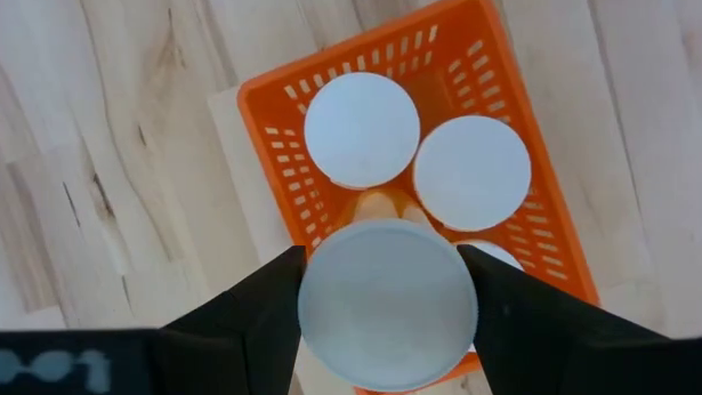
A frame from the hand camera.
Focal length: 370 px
What's the z-distance of the spot at 188,246 from the camera? Use a full sentence.
=> The depth at the spot at 188,246 is 0.221 metres.
Find the depth of the white cap at pixel 317,300. Use a full sentence.
=> The distance between the camera and the white cap at pixel 317,300 comes out to 0.087 metres.
Depth reading at the spot at 45,132? Use a full sentence.
=> Looking through the camera, the spot at 45,132 is about 0.219 metres away.
Given the spot at 104,262 and the spot at 401,206, return the one farther from the camera. Use a full sentence.
=> Comparing how far the spot at 104,262 and the spot at 401,206 are from the camera, the farther is the spot at 104,262.
